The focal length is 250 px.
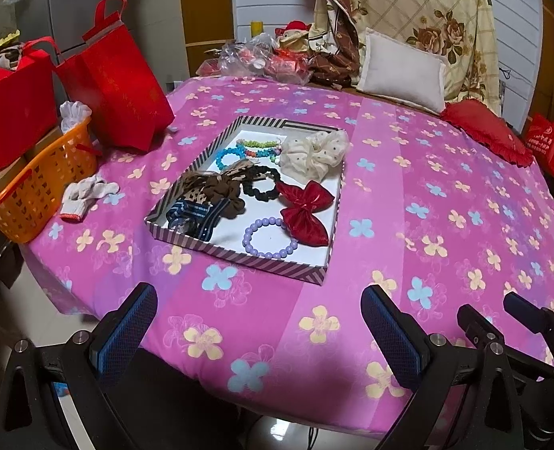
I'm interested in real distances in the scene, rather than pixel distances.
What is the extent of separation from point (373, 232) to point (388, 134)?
0.346m

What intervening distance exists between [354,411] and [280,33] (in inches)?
55.22

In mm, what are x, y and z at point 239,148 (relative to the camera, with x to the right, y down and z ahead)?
(-70, -143, 441)

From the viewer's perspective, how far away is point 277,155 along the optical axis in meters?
0.439

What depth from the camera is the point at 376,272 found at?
0.904ft

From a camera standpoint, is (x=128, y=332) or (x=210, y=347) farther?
(x=210, y=347)

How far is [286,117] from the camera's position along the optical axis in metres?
0.570

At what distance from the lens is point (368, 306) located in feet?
0.363

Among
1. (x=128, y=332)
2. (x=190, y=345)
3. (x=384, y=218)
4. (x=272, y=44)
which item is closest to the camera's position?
(x=128, y=332)

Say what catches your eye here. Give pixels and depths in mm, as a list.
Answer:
- striped shallow box [235,256]: 267 mm
- round desk [401,238]: 311 mm
- white glove [86,195]: 323 mm
- red gift bag [118,91]: 317 mm

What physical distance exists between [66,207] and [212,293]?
1.035ft

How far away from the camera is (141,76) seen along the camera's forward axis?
0.350 metres

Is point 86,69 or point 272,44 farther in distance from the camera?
point 272,44

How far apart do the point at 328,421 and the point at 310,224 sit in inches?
8.78

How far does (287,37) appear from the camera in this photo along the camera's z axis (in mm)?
914

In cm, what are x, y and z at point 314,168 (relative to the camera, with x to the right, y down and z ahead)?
(5.9, -8.6, 36.6)

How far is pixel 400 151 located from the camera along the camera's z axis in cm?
48.0

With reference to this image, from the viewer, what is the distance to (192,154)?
443 millimetres
